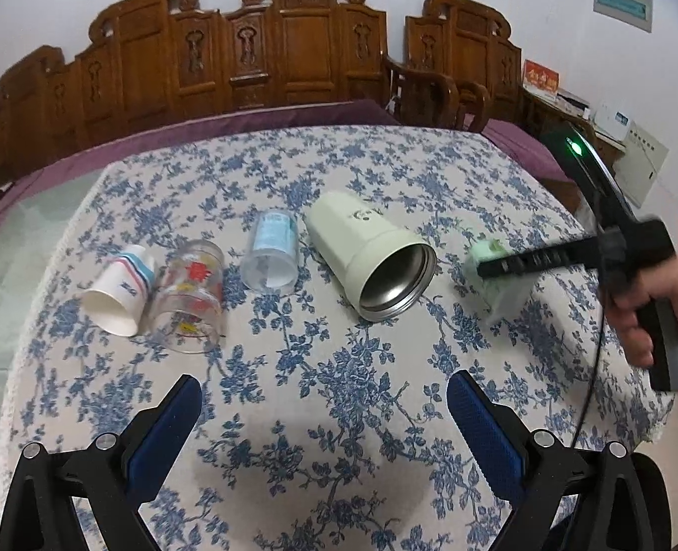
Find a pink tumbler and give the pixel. Not in the image
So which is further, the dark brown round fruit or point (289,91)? Not in this picture
